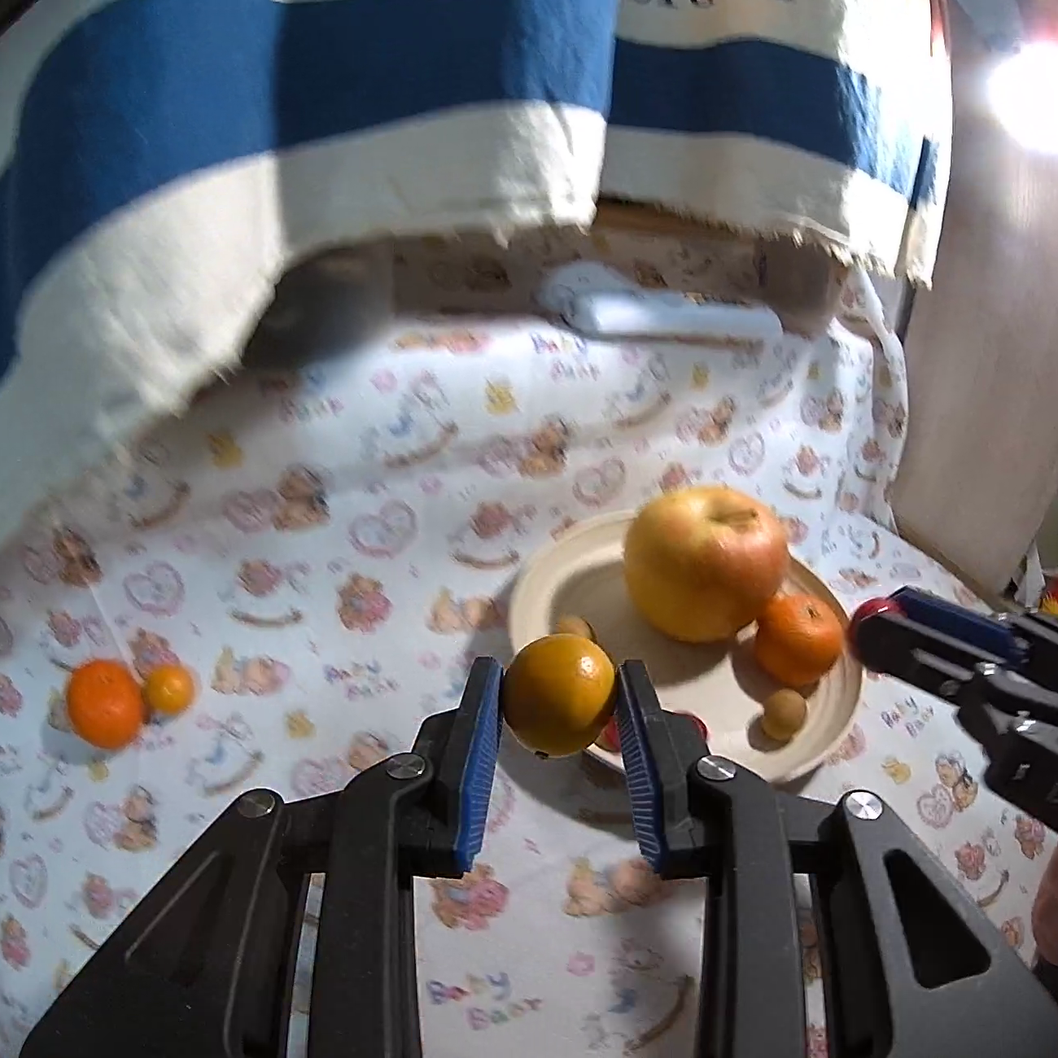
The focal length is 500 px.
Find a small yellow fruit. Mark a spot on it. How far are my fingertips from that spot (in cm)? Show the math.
Where the fingertips would meet: pixel (552, 673), depth ~ 13.1 cm
Small yellow fruit: pixel (557, 688), depth ~ 11.0 cm
Ahead = object depth - fingertip depth = 11.0 - 13.1 = -2.1 cm
Right of the fingertips ~ 0.1 cm
Down from the fingertips ~ -0.2 cm
Distance = sqrt(ahead**2 + right**2 + down**2) = sqrt((-2.1)**2 + 0.1**2 + (-0.2)**2) = 2.1 cm
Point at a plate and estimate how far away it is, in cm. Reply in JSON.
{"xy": [576, 574], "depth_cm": 30.1}
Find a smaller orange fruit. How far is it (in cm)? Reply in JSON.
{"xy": [802, 637], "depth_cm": 23.0}
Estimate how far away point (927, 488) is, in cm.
38.6
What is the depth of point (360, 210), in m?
0.14
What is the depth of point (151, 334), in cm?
7.5
